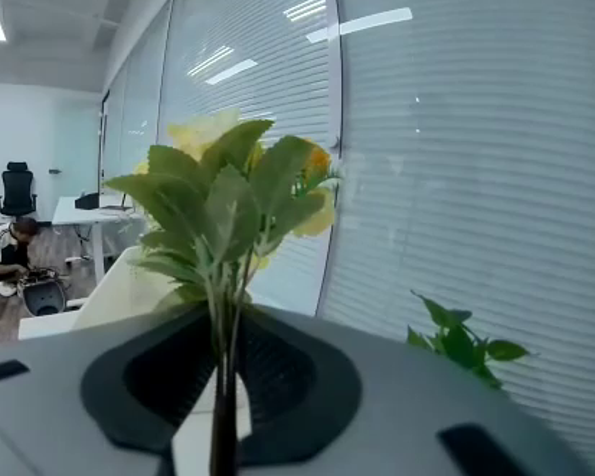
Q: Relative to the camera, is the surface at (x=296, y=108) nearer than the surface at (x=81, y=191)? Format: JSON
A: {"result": true}
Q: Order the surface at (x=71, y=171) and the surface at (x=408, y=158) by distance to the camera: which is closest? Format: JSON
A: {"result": "surface at (x=408, y=158)"}
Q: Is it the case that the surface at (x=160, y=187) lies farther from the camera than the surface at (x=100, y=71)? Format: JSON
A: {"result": false}
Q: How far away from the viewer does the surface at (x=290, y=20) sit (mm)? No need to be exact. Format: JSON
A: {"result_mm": 459}
